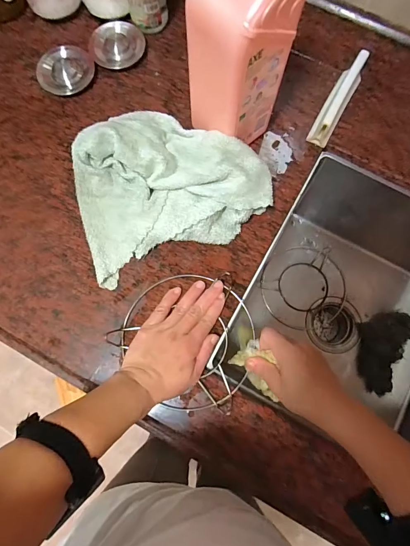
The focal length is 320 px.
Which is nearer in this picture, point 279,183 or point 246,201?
point 246,201

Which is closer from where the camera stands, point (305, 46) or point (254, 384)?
point (254, 384)

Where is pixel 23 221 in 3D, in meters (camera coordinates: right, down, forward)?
(-0.250, -0.070, 0.437)

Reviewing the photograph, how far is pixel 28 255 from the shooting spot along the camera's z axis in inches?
16.80

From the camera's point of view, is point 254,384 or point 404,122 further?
point 404,122

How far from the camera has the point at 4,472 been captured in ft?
0.758

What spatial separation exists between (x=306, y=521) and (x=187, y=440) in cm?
16.0

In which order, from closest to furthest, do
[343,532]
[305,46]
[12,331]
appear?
1. [343,532]
2. [12,331]
3. [305,46]

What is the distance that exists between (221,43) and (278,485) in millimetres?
472

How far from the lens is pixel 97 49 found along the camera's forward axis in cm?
48.7

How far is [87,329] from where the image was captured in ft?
1.344

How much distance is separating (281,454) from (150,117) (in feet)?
1.566

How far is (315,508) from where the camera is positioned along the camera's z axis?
14.30 inches

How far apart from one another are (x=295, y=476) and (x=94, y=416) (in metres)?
0.249

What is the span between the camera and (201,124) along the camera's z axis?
0.434 metres

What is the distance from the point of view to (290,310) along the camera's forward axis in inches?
25.13

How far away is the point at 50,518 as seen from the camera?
0.806 feet

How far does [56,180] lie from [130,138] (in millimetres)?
131

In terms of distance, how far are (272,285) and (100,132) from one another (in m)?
0.410

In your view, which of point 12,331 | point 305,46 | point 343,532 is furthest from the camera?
point 305,46

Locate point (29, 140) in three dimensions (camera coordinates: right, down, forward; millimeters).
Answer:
(-259, -195, 466)

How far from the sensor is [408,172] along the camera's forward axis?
1.491 ft

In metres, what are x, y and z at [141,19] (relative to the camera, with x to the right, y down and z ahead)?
(-0.097, -0.386, 0.482)
